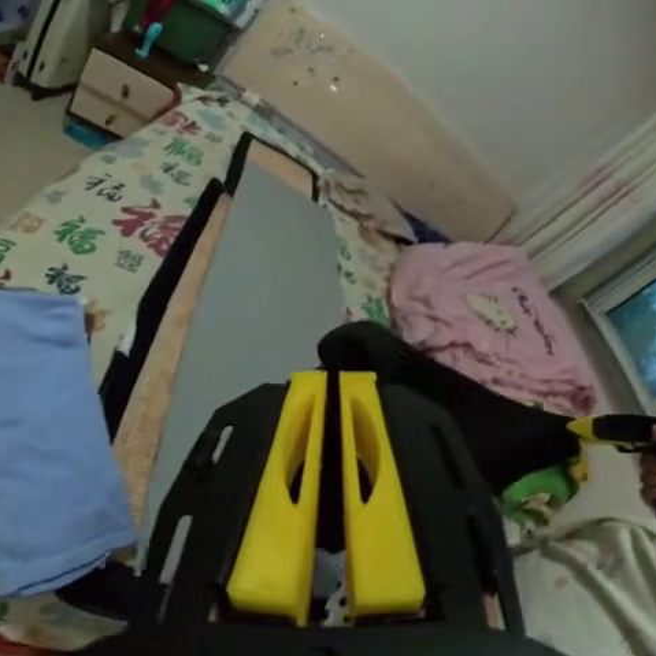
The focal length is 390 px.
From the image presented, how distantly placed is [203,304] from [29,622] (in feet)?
2.502

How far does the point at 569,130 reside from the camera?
2.272 m

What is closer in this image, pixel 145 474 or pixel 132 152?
pixel 145 474

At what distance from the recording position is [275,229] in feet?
4.618

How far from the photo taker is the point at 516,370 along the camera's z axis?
4.597 feet

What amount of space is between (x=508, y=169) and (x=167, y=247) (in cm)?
252.4

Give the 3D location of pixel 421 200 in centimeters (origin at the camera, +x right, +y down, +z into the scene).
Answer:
(66.9, -92.9, 266.8)

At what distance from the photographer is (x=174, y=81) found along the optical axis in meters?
1.620

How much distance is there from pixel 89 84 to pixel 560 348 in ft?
8.397

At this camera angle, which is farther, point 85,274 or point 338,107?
point 338,107

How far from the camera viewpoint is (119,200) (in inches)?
37.79

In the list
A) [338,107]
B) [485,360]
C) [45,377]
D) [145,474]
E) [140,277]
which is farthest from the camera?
[338,107]

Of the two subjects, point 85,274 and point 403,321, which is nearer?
point 85,274

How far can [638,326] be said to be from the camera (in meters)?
1.907

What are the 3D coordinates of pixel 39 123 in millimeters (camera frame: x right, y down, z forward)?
(-1499, -1106, 1523)

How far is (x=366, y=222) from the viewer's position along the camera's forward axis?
2019mm

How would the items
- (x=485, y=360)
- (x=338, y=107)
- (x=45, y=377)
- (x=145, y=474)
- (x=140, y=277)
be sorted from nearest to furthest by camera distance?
(x=45, y=377)
(x=145, y=474)
(x=140, y=277)
(x=485, y=360)
(x=338, y=107)

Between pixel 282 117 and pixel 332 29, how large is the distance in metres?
0.617

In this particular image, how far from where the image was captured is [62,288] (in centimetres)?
68.6

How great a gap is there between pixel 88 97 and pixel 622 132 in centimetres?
345.9

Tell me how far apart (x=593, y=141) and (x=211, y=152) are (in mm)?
2628

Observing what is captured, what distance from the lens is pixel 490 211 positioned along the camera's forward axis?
2.743 meters

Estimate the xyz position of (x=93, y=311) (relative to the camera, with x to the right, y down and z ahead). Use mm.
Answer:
(-482, -42, 707)
